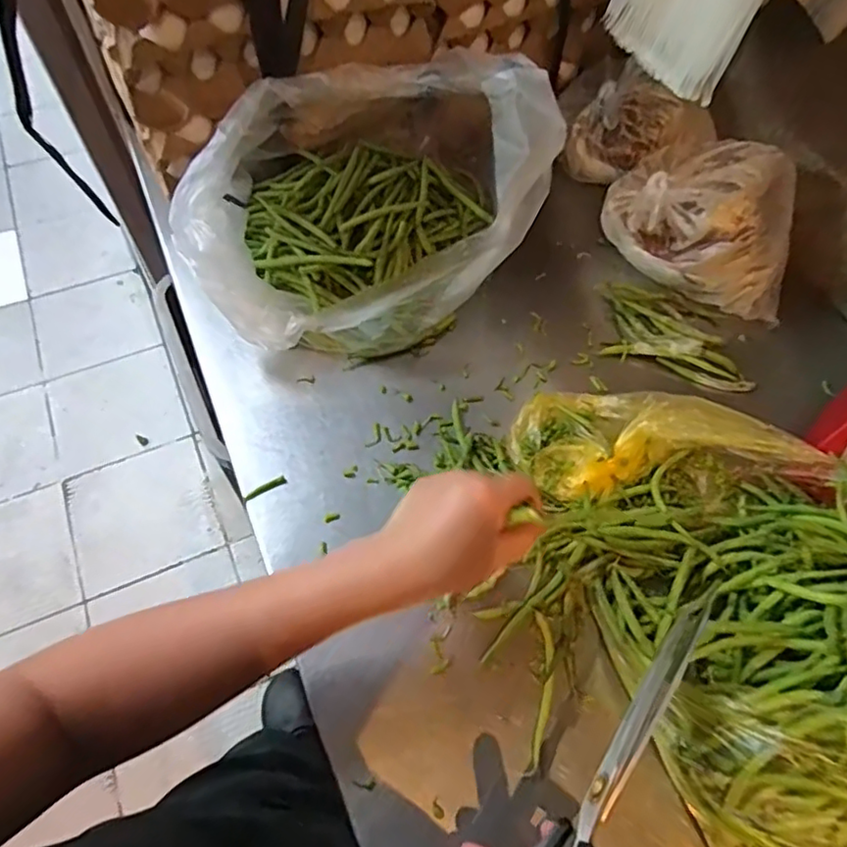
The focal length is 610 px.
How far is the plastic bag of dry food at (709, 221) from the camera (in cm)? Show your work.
Edges: (600, 223), (791, 223)
Real size ~ 17.8 cm
Size in the image = 791 - 600 = 191 px
Depth = focal length * real size / size in the image = 610 * 17.8 / 191 = 56.8 cm
